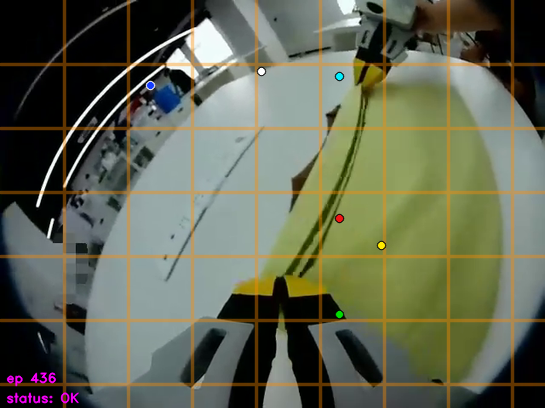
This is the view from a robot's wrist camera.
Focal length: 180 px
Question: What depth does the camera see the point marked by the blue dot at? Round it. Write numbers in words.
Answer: three hundred ninety-two centimetres

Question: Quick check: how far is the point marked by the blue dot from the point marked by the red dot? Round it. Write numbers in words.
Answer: six hundred ninety-six centimetres

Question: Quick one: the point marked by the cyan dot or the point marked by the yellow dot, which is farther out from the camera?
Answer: the point marked by the cyan dot

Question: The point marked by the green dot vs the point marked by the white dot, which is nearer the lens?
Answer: the point marked by the green dot

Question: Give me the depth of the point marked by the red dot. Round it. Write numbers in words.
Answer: fourteen centimetres

